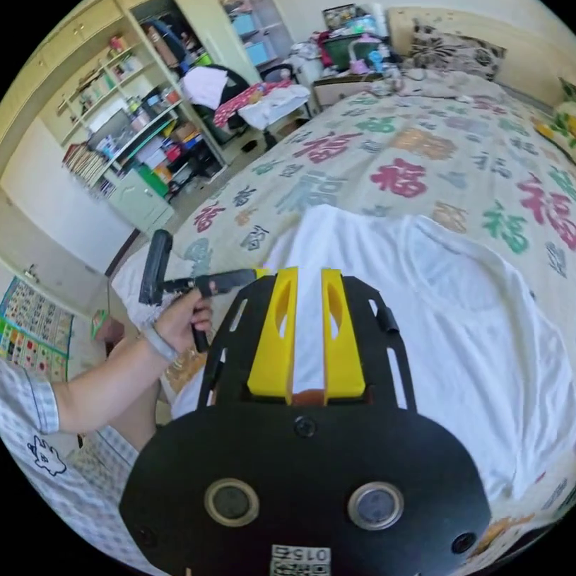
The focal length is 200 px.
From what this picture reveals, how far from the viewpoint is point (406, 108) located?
20.40 inches

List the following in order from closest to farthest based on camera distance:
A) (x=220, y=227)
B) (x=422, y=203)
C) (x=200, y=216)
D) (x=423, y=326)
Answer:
(x=423, y=326) < (x=422, y=203) < (x=220, y=227) < (x=200, y=216)

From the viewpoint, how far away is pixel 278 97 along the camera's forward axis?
0.89 meters

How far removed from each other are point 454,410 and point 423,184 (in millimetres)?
423

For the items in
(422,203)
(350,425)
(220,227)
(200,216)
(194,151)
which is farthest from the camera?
(194,151)

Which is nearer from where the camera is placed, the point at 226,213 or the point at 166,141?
the point at 226,213

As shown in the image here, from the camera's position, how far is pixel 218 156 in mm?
1844

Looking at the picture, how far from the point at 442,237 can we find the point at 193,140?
7.510ft

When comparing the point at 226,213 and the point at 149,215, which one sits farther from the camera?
the point at 149,215

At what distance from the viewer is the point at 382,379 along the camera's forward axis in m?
0.06

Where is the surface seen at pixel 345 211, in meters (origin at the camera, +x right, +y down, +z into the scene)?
(0.111, -0.150, 0.363)

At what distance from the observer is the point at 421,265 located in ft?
0.88

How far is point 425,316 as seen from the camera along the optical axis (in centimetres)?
23.7

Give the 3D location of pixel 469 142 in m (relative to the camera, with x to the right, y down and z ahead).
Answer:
(0.520, -0.422, 0.321)

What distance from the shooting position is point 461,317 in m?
0.21

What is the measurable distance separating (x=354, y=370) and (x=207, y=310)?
284mm

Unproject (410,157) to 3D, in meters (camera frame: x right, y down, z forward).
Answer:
(0.304, -0.330, 0.378)

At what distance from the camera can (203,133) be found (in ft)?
5.24

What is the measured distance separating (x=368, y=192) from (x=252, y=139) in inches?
91.90

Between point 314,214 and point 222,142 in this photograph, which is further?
point 222,142

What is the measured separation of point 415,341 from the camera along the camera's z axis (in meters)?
0.23

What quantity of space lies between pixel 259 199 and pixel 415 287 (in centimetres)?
45.2

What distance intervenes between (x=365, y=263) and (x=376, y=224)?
8.9cm
